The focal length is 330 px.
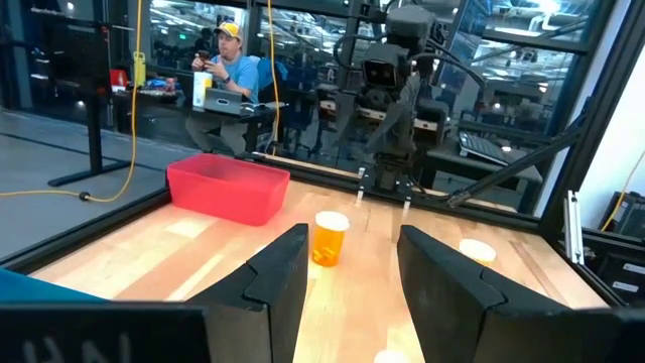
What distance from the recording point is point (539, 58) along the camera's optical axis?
9.791ft

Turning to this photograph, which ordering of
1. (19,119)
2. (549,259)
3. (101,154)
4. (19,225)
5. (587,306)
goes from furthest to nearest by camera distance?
(19,119) > (101,154) > (19,225) > (549,259) > (587,306)

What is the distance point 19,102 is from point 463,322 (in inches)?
199.06

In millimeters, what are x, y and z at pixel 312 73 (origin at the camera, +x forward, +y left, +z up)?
(3198, 124, 1095)

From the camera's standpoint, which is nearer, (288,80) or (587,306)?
(587,306)

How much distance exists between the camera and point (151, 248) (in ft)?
1.402

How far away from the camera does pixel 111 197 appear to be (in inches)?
92.79

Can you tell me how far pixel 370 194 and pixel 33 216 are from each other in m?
2.211

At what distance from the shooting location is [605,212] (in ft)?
9.177

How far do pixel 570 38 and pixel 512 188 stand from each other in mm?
2800

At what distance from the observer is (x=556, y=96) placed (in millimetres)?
3043

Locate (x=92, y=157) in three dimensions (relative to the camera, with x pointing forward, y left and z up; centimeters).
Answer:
(267.8, 193.5, 22.3)

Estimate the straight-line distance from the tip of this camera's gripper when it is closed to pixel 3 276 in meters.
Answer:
0.299

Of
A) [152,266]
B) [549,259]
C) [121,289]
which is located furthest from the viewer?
[549,259]

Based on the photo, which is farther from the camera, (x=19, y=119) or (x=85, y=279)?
(x=19, y=119)

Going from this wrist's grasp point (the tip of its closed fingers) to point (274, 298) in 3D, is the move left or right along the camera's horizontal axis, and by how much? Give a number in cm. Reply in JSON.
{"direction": "left", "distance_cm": 2.0}

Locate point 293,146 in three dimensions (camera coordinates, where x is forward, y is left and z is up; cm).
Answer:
(337.5, 32.8, 39.2)

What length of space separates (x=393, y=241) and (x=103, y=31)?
243.6cm

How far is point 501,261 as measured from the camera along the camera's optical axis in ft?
1.860

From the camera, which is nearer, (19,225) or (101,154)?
(19,225)

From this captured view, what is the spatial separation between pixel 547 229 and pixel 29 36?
479.1 cm

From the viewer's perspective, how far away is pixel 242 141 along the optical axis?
243.9cm

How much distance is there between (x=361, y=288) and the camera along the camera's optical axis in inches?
16.61

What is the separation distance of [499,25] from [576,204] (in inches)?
116.90

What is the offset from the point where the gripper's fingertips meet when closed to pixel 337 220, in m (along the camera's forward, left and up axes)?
(0.343, -0.006, -0.030)

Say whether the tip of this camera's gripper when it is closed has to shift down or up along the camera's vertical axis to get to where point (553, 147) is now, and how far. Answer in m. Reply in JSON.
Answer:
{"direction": "up", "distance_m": 0.097}

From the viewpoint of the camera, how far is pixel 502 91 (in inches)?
121.41
